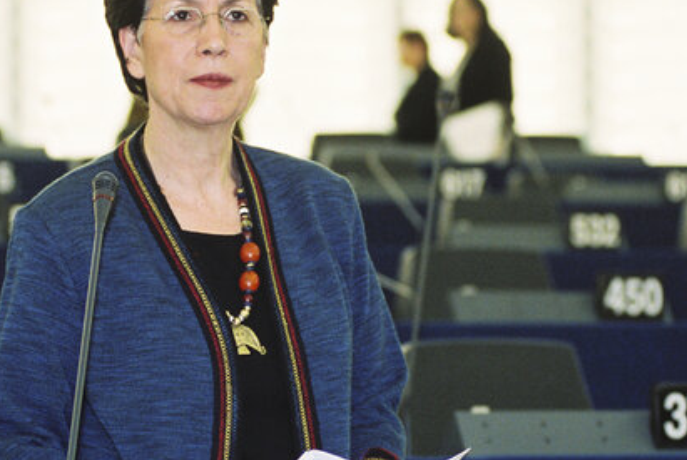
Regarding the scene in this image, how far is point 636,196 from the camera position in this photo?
48.2 ft

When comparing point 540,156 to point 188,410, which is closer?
point 188,410

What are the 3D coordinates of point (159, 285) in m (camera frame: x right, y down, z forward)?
(-0.19, 0.06, 3.19)

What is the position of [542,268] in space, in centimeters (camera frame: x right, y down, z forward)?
(62, 12, 979)

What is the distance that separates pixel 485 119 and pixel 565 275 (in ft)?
16.9

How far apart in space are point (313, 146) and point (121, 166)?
13.7m

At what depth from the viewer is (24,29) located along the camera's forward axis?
20.0 m

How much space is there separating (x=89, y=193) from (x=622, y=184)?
41.1ft

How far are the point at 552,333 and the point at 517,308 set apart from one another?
0.66 metres

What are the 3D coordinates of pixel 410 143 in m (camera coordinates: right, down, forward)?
(0.38, -0.49, 17.57)

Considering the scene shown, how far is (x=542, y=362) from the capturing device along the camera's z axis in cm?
695

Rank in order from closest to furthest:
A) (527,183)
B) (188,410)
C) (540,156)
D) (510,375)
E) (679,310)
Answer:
(188,410)
(510,375)
(679,310)
(527,183)
(540,156)

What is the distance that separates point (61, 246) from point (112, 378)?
0.15 m

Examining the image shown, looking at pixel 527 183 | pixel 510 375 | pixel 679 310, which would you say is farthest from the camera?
pixel 527 183

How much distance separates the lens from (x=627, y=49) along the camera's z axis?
21.0m

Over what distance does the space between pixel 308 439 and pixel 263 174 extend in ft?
1.27

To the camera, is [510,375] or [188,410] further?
[510,375]

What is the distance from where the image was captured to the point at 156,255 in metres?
3.23

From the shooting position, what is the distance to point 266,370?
320 centimetres

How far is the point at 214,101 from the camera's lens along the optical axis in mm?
3299

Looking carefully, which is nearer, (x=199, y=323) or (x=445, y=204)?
(x=199, y=323)

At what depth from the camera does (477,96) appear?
53.3 ft

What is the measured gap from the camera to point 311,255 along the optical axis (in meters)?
3.34
